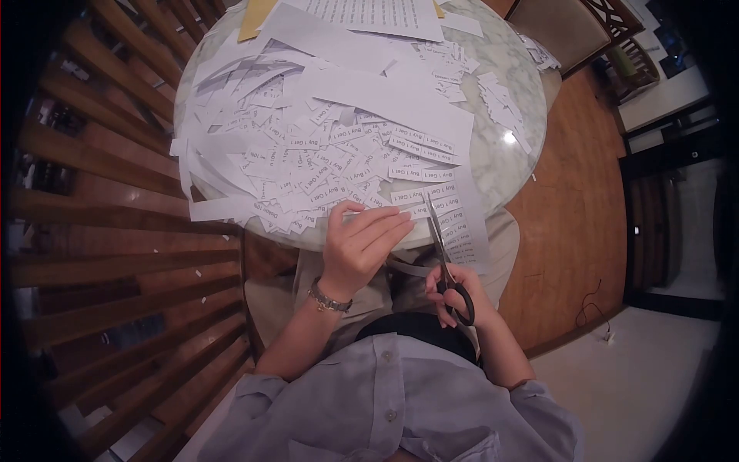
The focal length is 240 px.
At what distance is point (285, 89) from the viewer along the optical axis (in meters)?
0.259

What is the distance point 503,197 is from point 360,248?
20.4cm

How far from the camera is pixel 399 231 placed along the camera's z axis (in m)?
0.224

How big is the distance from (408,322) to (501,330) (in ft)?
0.465

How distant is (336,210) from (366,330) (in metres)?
0.197

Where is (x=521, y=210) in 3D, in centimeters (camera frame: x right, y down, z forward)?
(75.6, -9.1, 102.0)

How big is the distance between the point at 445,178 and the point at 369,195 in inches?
3.64

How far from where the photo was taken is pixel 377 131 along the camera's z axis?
269 mm

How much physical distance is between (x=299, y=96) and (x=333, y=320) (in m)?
0.281

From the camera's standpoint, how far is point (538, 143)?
0.286 meters

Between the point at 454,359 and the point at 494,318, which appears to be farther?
the point at 454,359

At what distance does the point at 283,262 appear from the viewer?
0.938m

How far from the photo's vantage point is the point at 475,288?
0.803ft

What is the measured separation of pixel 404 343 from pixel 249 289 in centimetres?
39.4

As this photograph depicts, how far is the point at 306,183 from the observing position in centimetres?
26.2

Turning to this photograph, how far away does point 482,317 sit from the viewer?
238mm

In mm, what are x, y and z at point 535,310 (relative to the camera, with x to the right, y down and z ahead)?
(886, 442, 995)

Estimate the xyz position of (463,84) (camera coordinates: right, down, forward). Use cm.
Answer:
(13.6, -21.3, 28.2)

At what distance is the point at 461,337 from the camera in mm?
337
